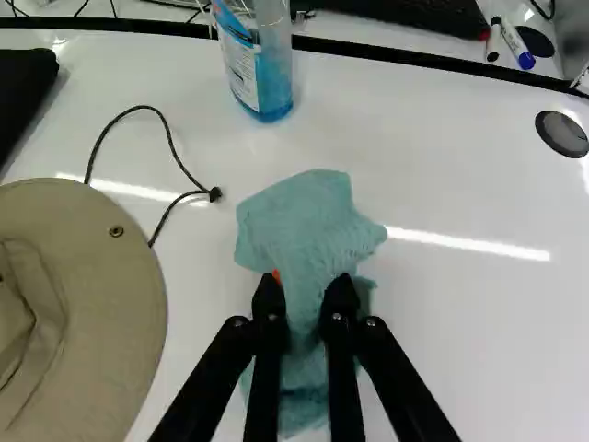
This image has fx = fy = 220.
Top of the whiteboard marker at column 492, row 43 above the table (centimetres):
2.0
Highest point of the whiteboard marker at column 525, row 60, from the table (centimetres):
2.3
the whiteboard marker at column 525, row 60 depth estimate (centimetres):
34.6
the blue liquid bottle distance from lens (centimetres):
20.2
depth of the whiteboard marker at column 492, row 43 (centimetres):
35.4
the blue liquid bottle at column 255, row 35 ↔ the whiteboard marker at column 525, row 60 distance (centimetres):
44.8
